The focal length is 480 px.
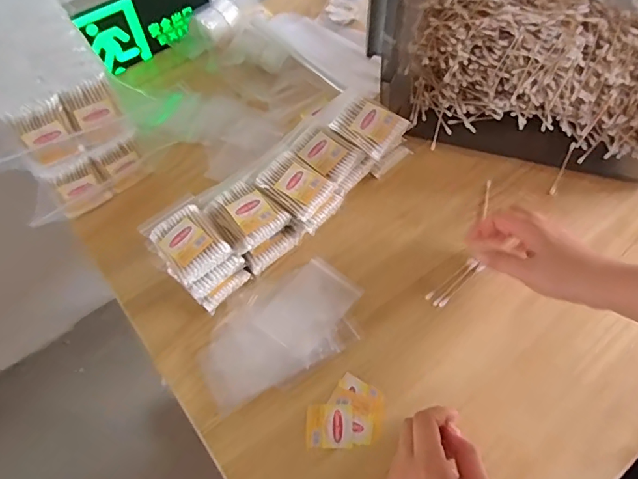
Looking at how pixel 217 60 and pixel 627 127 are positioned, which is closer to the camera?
pixel 627 127

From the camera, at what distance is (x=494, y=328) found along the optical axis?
0.492 metres

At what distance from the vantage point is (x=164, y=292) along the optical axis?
1.734 ft

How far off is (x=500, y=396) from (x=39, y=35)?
60.9cm

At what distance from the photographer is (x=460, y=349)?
19.27 inches

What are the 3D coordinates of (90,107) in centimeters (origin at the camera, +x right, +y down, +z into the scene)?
(-24.3, -14.1, 51.1)

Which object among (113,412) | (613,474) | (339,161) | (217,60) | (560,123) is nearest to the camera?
(613,474)

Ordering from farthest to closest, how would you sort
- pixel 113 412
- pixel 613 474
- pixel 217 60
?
pixel 113 412, pixel 217 60, pixel 613 474

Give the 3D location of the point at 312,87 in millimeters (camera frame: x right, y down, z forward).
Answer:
(-8, -203, 643)

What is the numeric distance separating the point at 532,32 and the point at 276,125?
1.077ft

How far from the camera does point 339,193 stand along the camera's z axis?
53.3 centimetres

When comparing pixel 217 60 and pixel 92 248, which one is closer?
pixel 92 248

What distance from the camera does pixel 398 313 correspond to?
1.663 feet

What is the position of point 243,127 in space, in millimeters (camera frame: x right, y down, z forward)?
(-100, -148, 634)

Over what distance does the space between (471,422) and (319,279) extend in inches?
8.00

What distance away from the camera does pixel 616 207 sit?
1.815 feet

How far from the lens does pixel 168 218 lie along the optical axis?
0.504m

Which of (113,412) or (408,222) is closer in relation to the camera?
(408,222)

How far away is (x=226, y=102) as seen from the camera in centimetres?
66.1

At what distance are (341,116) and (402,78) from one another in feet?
0.441

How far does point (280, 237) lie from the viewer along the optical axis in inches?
20.49

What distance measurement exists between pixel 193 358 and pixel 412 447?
227 mm

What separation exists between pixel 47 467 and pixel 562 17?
110.6 cm
